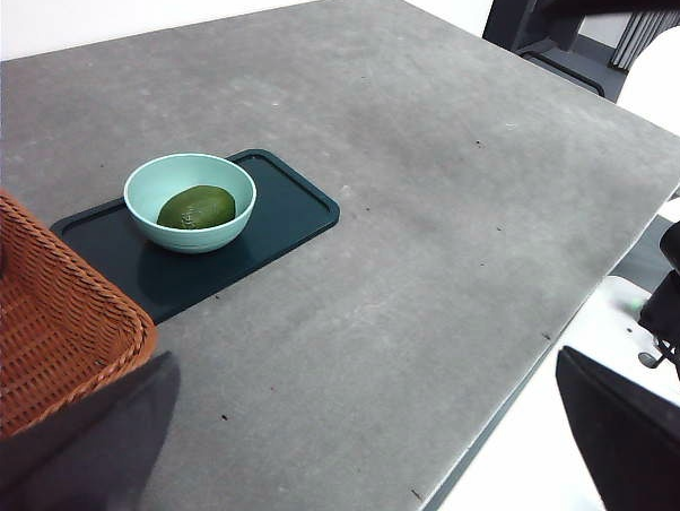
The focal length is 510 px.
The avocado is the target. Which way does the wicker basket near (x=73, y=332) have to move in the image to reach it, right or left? right
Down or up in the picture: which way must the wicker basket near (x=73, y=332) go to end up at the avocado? up
